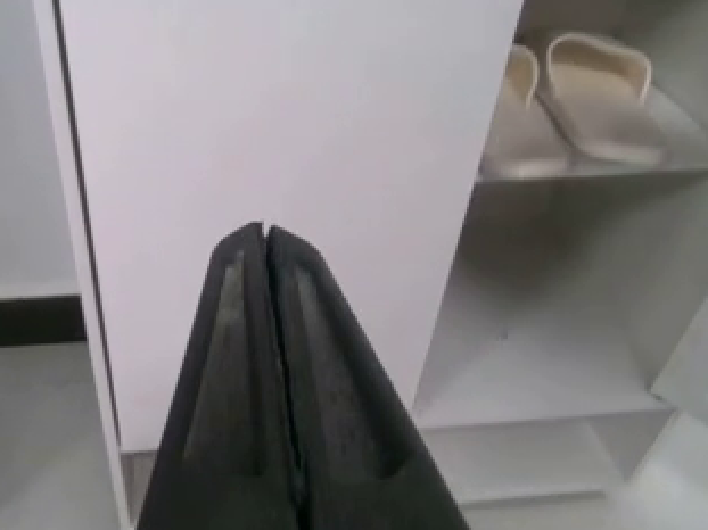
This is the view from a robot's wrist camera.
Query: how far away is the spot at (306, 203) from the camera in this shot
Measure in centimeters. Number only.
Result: 45.8
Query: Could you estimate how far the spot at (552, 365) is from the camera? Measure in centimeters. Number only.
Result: 69.2
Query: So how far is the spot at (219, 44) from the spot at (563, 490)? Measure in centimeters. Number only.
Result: 53.5
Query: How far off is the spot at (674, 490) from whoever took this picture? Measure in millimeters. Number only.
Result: 781
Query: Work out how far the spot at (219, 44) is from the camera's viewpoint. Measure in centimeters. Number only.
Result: 38.0
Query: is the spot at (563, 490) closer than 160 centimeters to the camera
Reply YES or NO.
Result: YES
